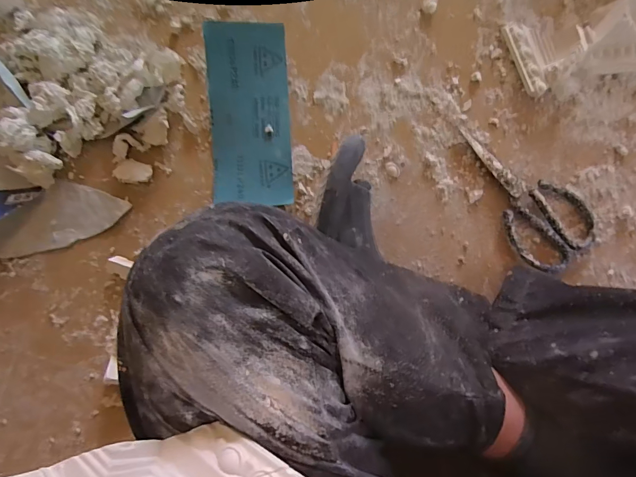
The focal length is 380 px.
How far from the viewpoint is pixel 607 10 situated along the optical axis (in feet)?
1.56

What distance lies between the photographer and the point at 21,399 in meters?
0.47

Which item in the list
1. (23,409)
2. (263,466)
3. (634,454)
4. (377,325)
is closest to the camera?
(263,466)

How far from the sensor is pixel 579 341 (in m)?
0.35

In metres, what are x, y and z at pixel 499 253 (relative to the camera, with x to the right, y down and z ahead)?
(0.225, 0.018, 0.469)

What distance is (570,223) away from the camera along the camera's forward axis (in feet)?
1.54

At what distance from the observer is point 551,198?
0.47 m

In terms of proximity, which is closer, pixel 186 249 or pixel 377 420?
pixel 186 249

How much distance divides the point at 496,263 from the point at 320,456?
1.089ft

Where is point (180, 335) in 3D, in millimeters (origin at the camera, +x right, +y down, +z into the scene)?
(-80, 57, 219)

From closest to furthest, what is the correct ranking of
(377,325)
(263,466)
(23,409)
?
(263,466) → (377,325) → (23,409)

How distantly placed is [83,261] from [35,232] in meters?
0.07

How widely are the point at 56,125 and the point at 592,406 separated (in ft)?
2.22

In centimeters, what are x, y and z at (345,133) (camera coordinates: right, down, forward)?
(3.5, -13.5, 48.5)

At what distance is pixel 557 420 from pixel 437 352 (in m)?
0.17

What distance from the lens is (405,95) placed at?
485 mm

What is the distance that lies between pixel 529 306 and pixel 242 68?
43.7 centimetres

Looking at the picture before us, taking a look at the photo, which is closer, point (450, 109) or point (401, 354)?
point (401, 354)

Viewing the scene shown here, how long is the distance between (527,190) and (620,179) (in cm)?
12.0

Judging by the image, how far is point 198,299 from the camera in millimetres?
217

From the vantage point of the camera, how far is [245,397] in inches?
8.75

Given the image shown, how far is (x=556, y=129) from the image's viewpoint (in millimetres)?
479
